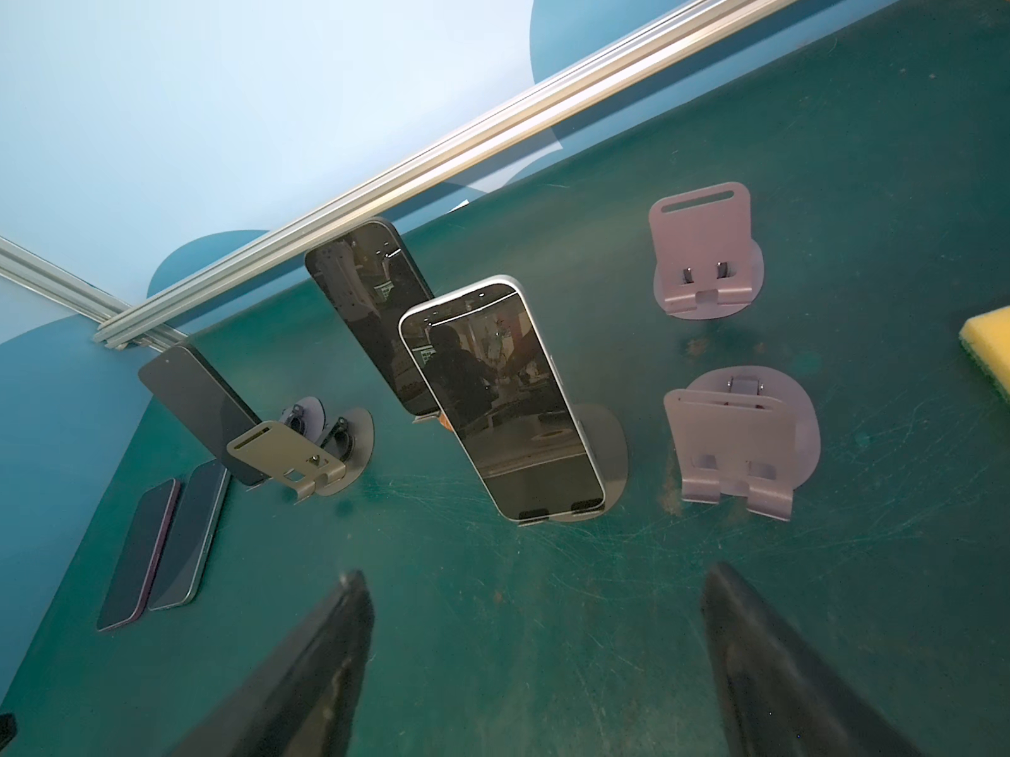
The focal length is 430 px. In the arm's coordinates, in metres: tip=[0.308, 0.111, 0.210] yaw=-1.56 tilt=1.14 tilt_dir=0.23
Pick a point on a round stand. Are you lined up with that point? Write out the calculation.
Round stand: pixel (610, 433)
Spot straight below the gripper: (680, 638)
Offset right in the picture: about -0.024 m
Offset up in the picture: about 0.121 m
Picture right, in the arm's axes = (cos(yaw), sin(yaw)) = (cos(-1.56), sin(-1.56)) = (0.011, -1.000)
Picture up, in the arm's axes = (-sin(yaw), cos(yaw)) = (1.000, 0.011)
Move = offset right * picture right + offset up * picture up = -0.024 * (0.011, -1.000) + 0.121 * (1.000, 0.011) = (0.121, 0.025) m
Goal = tip + move = (0.308, 0.111) + (0.121, 0.025) = (0.429, 0.136) m
Distance to move = sqrt(0.121^2 + 0.025^2) = 0.124 m
Lined up (within 0.02 m)? 0.124 >= 0.02, so no
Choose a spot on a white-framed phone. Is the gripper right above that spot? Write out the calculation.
White-framed phone: pixel (509, 399)
Spot straight below the gripper: (680, 638)
Offset right in the picture: about -0.050 m
Offset up in the picture: about 0.100 m
Picture right, in the arm's axes = (cos(yaw), sin(yaw)) = (cos(-1.56), sin(-1.56)) = (0.011, -1.000)
Picture up, in the arm's axes = (-sin(yaw), cos(yaw)) = (1.000, 0.011)
Move = offset right * picture right + offset up * picture up = -0.050 * (0.011, -1.000) + 0.100 * (1.000, 0.011) = (0.099, 0.051) m
Goal = tip + move = (0.308, 0.111) + (0.099, 0.051) = (0.407, 0.162) m
Distance to move = sqrt(0.099^2 + 0.051^2) = 0.111 m
Lined up (within 0.02 m)? 0.111 >= 0.02, so no
